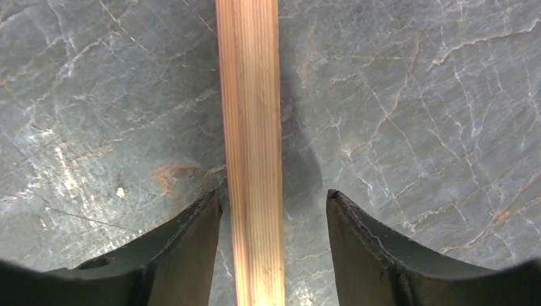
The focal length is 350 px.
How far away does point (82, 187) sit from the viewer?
14.1 cm

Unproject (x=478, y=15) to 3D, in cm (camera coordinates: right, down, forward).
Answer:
(9.6, -6.3, 15.8)

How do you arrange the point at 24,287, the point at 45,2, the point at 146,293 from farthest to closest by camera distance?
1. the point at 45,2
2. the point at 146,293
3. the point at 24,287

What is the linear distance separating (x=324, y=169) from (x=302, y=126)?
0.023m

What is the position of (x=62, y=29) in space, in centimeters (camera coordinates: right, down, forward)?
(-7.5, -4.5, 12.6)

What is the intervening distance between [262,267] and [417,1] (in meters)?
0.132

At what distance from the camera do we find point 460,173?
17.8 cm

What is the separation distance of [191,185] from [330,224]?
61 mm

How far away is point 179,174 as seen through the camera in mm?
148

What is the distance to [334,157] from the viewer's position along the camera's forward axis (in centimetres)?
16.1

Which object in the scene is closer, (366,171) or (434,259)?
(434,259)

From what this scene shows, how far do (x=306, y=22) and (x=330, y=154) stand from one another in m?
0.059

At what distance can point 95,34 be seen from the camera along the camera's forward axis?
128mm

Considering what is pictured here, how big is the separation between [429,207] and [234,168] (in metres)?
0.108

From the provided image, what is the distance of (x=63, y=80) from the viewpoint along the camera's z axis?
130 millimetres

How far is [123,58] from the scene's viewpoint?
5.21 inches

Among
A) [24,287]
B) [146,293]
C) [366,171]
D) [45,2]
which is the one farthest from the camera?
[366,171]

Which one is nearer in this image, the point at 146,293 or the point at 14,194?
the point at 146,293

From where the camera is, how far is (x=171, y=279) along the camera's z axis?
3.02 inches

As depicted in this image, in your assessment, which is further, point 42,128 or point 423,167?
point 423,167

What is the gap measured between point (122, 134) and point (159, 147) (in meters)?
0.015

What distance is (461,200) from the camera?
18.3cm

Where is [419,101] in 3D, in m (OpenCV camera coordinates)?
(0.070, -0.024, 0.162)
